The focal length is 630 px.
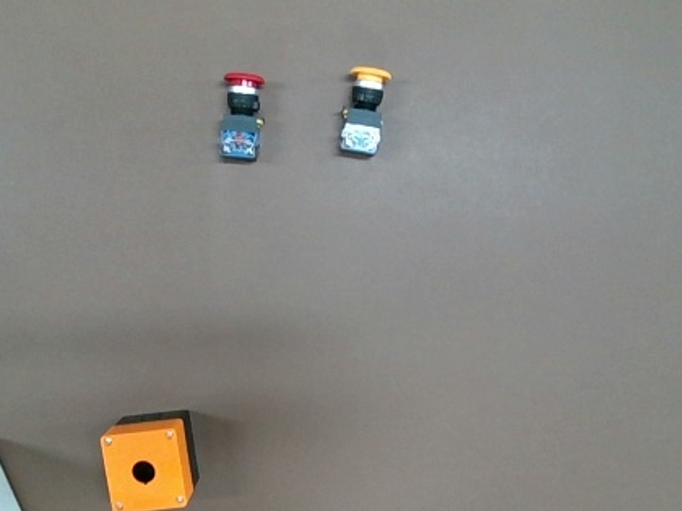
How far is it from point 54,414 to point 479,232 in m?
0.47

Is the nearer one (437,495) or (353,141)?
(353,141)

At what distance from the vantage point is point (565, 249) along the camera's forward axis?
63.4 cm

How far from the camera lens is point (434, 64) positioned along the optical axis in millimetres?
620

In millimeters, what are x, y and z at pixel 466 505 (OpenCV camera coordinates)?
(132, 263, 646)

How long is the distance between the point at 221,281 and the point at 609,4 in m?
0.46

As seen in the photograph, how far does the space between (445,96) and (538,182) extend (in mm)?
124

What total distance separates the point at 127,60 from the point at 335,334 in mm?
335

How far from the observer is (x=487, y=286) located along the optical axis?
0.63 m

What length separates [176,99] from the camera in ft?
2.02

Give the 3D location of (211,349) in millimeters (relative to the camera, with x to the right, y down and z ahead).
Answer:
(-131, 96, 630)

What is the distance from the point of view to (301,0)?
61.3 cm

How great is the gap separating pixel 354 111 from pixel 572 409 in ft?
1.22

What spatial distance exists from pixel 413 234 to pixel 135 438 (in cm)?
33.1

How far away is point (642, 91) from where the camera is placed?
0.63 m

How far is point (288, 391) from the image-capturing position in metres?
0.63

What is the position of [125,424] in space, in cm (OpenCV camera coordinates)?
(-21.4, 16.8, 60.8)

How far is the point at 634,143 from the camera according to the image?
2.065 feet

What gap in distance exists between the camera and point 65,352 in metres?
0.63
